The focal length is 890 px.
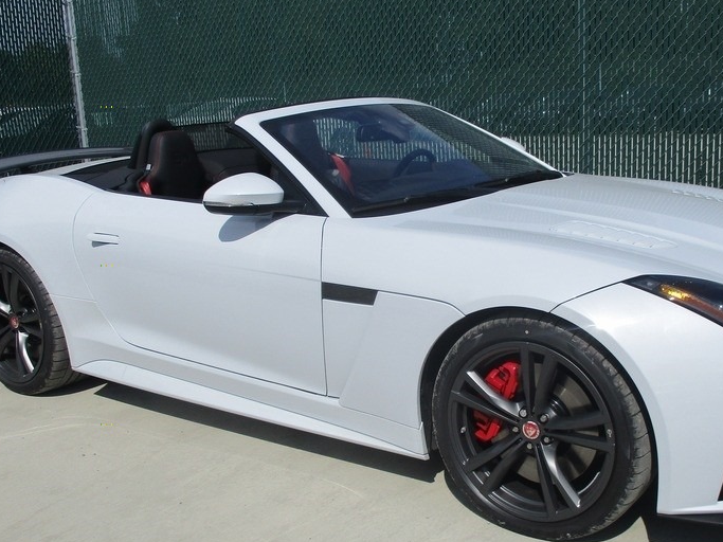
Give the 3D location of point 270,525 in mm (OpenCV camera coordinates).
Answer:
(-320, 898, 3155)

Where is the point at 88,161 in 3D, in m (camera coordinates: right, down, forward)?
(-1.66, -0.66, 5.61)

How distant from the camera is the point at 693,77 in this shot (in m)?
5.72

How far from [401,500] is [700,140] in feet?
12.0

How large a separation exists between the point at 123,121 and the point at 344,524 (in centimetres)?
719

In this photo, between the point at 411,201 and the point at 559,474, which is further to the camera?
the point at 411,201

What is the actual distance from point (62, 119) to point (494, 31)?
195 inches

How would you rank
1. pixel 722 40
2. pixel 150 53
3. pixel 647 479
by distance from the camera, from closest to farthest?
pixel 647 479 < pixel 722 40 < pixel 150 53

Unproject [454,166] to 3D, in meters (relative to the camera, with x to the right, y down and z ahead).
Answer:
(0.40, -0.45, 3.86)

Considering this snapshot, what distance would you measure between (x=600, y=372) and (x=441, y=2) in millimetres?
4930

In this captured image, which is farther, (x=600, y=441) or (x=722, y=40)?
(x=722, y=40)

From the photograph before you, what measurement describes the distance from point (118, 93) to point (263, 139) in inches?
249

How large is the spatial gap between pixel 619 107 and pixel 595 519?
4033 millimetres

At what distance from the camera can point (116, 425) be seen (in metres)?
4.20

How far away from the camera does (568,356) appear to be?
262 cm

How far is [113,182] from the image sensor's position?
437 centimetres

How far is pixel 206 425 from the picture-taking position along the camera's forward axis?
4104mm

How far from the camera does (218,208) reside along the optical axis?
3.46 meters

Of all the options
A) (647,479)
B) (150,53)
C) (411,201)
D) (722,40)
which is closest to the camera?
(647,479)

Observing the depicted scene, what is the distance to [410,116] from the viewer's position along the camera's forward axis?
164 inches

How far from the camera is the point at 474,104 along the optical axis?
6.85m

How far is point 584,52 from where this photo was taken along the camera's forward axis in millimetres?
6205

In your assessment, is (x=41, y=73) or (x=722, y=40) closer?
(x=722, y=40)
